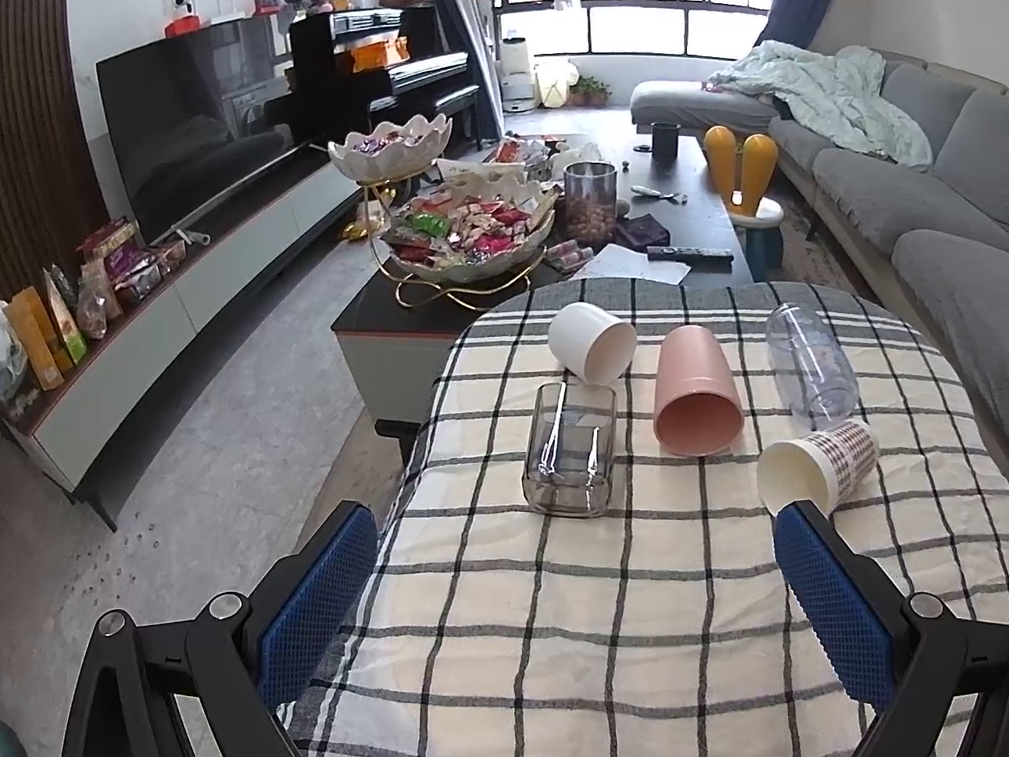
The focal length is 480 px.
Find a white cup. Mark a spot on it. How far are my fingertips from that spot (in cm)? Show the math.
Where the fingertips would meet: at (574, 493), depth ≈ 13.1 cm
White cup: at (591, 340), depth ≈ 42.9 cm
Ahead = object depth - fingertip depth = 42.9 - 13.1 = 29.8 cm
Right of the fingertips ≈ 1.5 cm
Down from the fingertips ≈ -5.9 cm
Total distance = √(ahead² + right² + down²) = √(29.8² + 1.5² + (-5.9)²) = 30.4 cm
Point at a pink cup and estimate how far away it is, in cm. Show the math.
Position in the image: (699, 417)
Edges: (699, 325), (699, 456)
Apparent size = 456 - 325 = 131 px
Physical size ≈ 12.0 cm
Distance = focal length · physical size / apparent size = 480 · 12.0 / 131 = 44.0 cm
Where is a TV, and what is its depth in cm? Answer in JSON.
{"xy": [196, 145], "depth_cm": 137.7}
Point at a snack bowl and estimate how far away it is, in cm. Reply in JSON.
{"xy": [422, 138], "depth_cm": 59.1}
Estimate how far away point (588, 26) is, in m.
3.845
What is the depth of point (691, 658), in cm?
26.9
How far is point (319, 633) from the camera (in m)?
0.072
